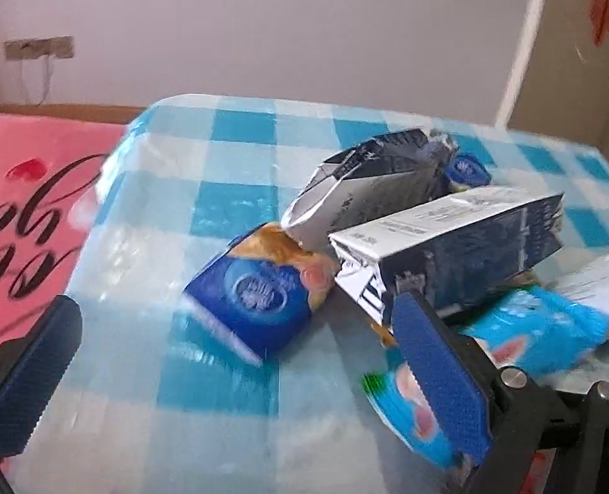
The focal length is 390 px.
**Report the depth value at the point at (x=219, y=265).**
The depth of the point at (x=219, y=265) is 19.7 centimeters.

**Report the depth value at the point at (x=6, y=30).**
The depth of the point at (x=6, y=30) is 101.7 centimeters.

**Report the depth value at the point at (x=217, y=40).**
The depth of the point at (x=217, y=40) is 118.7 centimeters.

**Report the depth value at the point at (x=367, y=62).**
The depth of the point at (x=367, y=62) is 127.8 centimeters.

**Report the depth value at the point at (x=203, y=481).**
The depth of the point at (x=203, y=481) is 14.2 centimeters.

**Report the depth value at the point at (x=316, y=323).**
The depth of the point at (x=316, y=323) is 20.9 centimeters.

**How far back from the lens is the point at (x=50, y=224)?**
Looking through the camera, the point at (x=50, y=224) is about 34.8 centimeters away.

